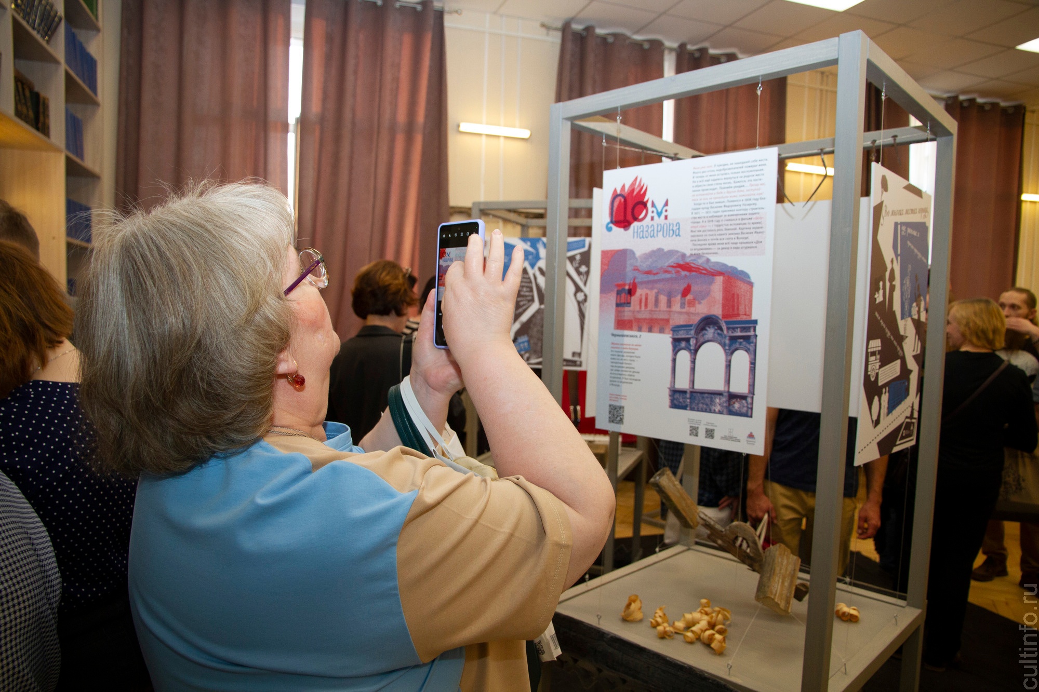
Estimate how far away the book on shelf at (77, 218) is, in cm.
335.5
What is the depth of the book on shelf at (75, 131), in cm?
345.5
